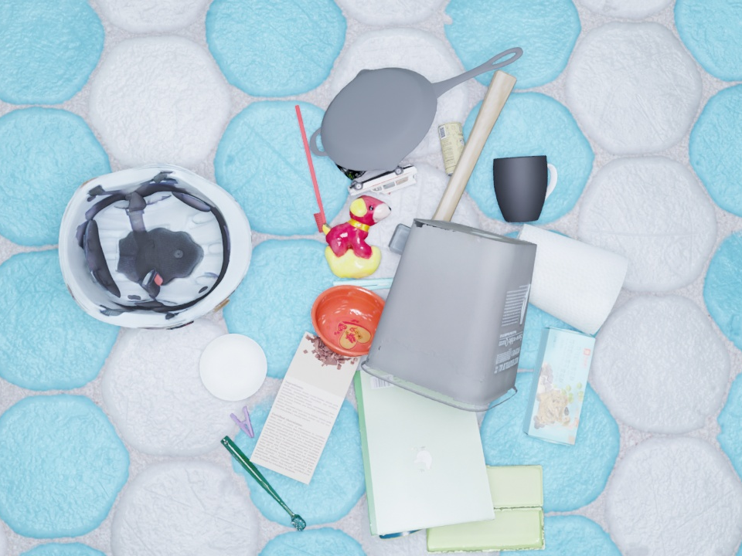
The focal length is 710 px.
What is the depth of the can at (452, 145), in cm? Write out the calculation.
Opposite edges: (443, 123), (452, 173)
Physical span ≈ 8.2 cm
Apparent span = √((452 - 443)² + (173 - 123)²) = 51 px
Depth = focal length × physical span / apparent span = 710 × 8.2 / 51 = 114.2 cm
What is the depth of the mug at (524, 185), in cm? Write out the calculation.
Opposite edges: (524, 156), (524, 223)
Physical span ≈ 10.7 cm
Apparent span = 223 - 156 = 67 px
Depth = focal length × physical span / apparent span = 710 × 10.7 / 67 = 113.4 cm
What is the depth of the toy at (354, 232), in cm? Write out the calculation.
Opposite edges: (359, 196), (359, 278)
Physical span ≈ 13.0 cm
Apparent span = 278 - 196 = 82 px
Depth = focal length × physical span / apparent span = 710 × 13.0 / 82 = 112.6 cm
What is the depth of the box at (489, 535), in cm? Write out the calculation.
Opposite edges: (426, 531), (543, 531)
Physical span ≈ 18.4 cm
Apparent span = 543 - 426 = 117 px
Depth = focal length × physical span / apparent span = 710 × 18.4 / 117 = 111.7 cm
